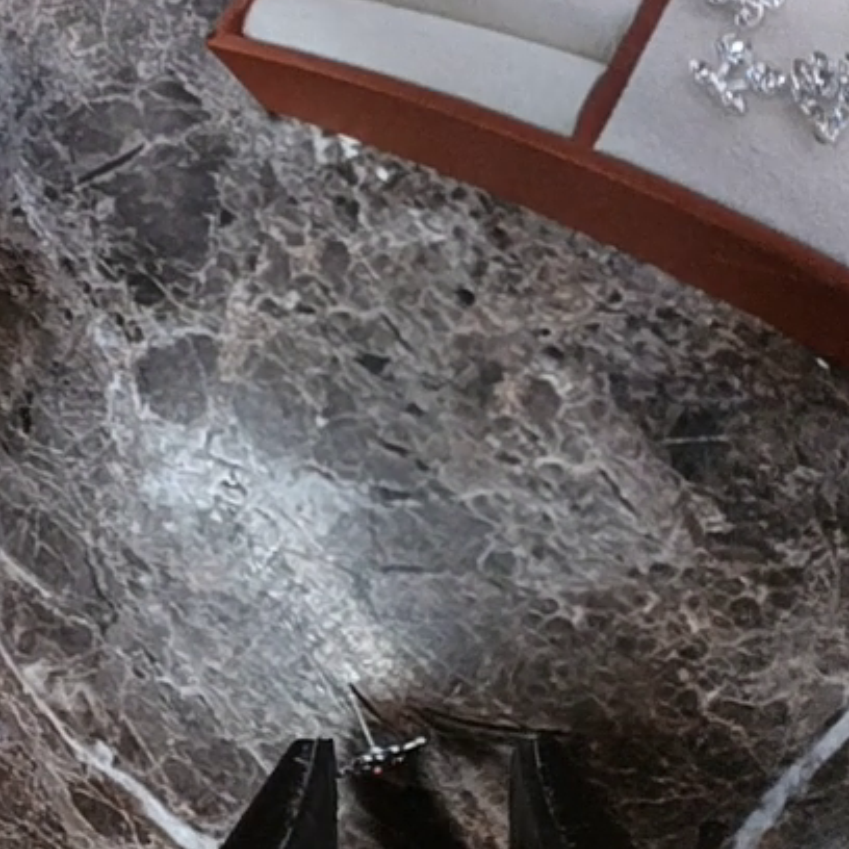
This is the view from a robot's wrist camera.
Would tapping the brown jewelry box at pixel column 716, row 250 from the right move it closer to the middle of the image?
Yes.
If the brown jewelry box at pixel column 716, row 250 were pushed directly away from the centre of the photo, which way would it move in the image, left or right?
Right.
